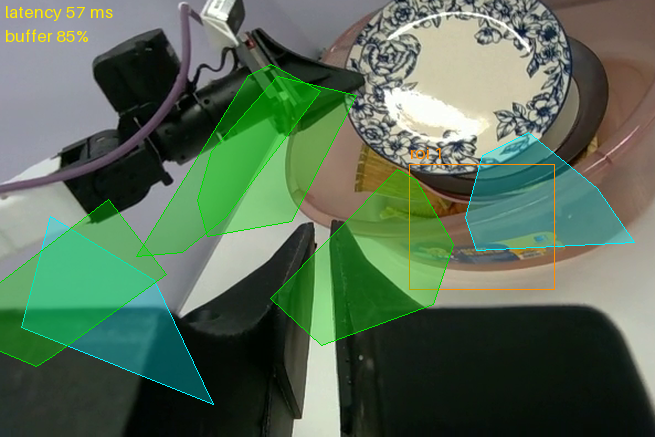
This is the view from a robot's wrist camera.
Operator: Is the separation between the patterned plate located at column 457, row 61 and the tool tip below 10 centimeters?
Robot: no
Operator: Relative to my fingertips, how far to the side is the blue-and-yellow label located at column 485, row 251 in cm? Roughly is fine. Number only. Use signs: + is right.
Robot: +14
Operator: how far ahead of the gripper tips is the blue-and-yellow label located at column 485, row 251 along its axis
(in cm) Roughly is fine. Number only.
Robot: 12
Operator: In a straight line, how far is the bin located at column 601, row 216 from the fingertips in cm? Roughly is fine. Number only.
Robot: 32
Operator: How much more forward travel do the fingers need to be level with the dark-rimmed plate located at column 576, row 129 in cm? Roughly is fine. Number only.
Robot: 21
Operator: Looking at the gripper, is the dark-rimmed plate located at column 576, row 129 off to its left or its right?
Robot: right
